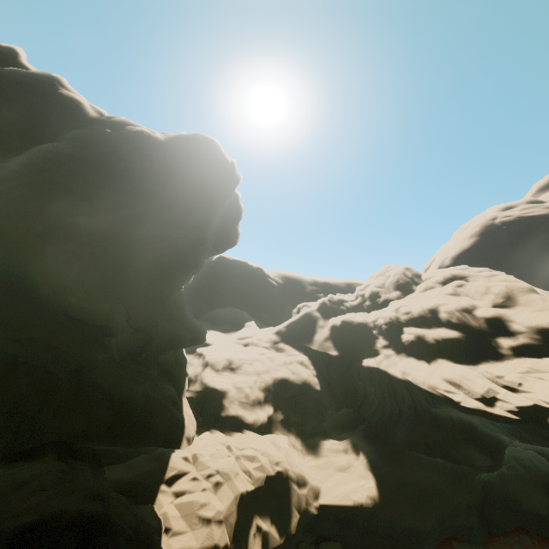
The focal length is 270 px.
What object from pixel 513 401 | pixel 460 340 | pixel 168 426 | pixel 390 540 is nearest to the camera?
pixel 168 426

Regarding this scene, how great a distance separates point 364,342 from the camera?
34375 mm

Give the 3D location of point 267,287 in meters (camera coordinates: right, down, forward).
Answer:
(-1.69, 3.07, 63.44)

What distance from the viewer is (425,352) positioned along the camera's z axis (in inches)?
1040

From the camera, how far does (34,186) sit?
48.2 feet

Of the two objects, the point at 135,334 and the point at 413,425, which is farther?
the point at 413,425

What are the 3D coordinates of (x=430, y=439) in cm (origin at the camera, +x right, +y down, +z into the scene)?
(1336, 1416, 2355)

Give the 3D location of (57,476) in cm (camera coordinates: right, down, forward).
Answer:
(-717, 666, 905)

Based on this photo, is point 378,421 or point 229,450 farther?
point 378,421

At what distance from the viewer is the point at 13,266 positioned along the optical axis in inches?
509

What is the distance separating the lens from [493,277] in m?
29.5

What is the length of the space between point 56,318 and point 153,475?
10.9 meters

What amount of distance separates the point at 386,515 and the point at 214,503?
45.0ft

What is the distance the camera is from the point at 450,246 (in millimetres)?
77250

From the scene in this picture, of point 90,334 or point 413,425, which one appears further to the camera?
point 413,425

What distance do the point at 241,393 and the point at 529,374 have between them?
22.5 m

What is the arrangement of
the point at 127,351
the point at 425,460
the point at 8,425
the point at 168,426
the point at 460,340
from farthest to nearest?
the point at 425,460 > the point at 460,340 > the point at 127,351 > the point at 168,426 > the point at 8,425

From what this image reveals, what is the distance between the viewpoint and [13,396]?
10297mm

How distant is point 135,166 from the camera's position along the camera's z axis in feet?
60.1

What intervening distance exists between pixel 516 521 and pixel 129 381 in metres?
35.8

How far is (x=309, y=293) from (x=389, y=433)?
4545 cm

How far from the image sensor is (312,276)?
77.9 meters

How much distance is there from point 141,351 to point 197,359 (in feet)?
53.4
